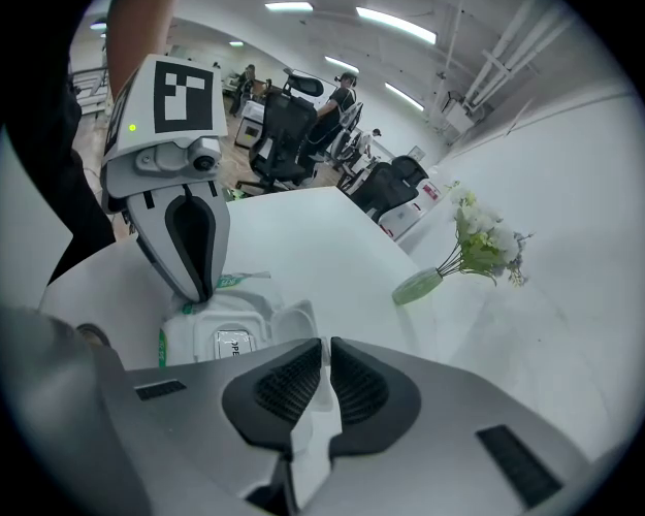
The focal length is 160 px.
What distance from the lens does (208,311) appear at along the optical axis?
12.1 cm

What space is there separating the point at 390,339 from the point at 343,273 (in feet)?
0.569

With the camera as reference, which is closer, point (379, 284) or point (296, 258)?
point (296, 258)

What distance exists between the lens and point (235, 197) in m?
1.148

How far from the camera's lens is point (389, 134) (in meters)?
3.822

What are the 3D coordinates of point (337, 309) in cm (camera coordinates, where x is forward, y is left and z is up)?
(27.2, -2.8, -9.2)

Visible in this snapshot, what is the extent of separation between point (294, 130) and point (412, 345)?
148.2 centimetres

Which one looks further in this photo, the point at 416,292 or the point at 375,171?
the point at 375,171

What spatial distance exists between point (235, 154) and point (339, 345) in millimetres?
3106

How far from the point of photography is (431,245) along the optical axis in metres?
0.942

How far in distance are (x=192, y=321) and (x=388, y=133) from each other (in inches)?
225.66

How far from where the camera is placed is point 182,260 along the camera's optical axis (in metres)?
0.106

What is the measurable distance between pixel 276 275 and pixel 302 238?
119 mm

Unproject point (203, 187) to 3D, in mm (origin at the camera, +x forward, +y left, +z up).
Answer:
(125, 115, 69)

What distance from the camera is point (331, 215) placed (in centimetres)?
48.6

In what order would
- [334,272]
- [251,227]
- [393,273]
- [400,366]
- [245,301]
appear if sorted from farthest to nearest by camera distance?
[393,273], [334,272], [251,227], [245,301], [400,366]

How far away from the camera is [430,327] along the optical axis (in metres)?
0.405

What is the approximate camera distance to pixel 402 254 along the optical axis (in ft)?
2.090

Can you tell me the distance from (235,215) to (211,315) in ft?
0.708

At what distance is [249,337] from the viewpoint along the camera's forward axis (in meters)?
0.128

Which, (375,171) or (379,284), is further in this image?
(375,171)

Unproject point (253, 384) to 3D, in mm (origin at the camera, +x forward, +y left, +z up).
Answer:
(46, 26, -47)

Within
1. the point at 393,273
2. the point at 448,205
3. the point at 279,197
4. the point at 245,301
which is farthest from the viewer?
the point at 448,205
